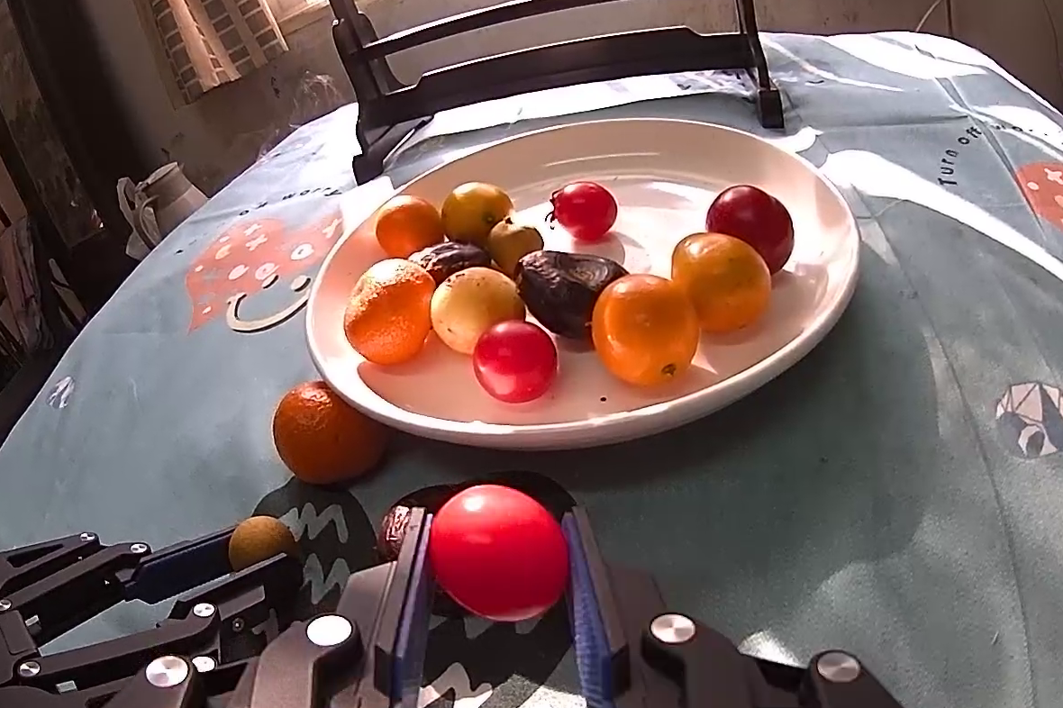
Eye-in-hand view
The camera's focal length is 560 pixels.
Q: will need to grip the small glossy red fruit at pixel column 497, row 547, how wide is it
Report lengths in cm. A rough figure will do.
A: around 3 centimeters
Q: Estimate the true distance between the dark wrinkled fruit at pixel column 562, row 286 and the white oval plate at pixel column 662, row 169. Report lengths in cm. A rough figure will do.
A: around 15 centimeters
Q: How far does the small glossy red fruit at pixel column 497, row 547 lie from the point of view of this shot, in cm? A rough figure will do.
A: around 11 centimeters
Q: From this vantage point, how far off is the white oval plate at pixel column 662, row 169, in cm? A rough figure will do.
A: around 30 centimeters
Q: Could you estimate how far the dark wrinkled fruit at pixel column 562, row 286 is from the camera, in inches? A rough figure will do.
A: around 8 inches
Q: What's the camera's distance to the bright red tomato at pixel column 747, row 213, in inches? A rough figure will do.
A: around 8 inches
